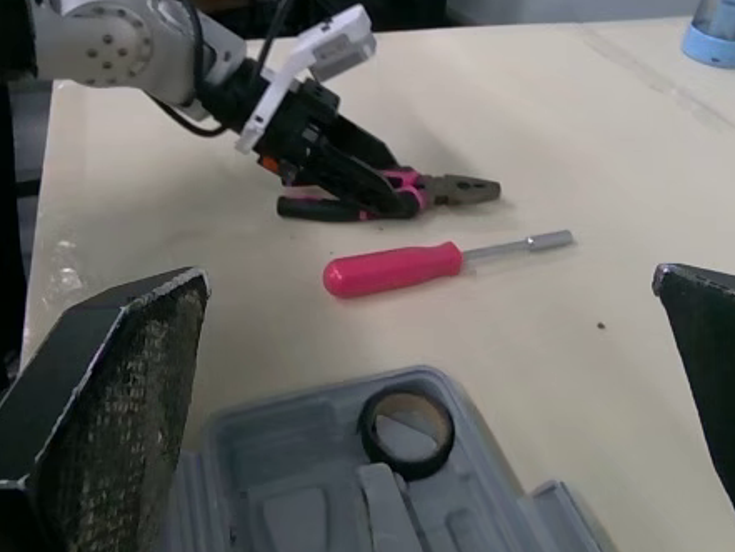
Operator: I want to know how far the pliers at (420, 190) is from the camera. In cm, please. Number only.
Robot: 44.3
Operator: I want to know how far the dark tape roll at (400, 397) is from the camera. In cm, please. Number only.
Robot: 30.7
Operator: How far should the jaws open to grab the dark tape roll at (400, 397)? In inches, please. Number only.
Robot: 1.7
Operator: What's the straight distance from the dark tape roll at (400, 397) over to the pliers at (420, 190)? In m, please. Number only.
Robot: 0.176
